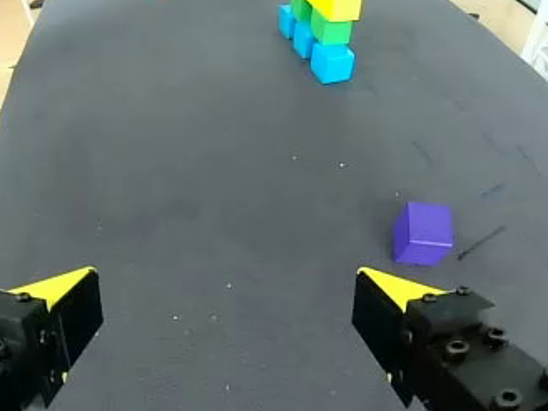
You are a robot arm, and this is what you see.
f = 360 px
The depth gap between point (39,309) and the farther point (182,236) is 16.4cm.
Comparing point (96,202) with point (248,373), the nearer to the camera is point (248,373).
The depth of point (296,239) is 23.1cm.
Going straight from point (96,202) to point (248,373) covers 16.1cm.
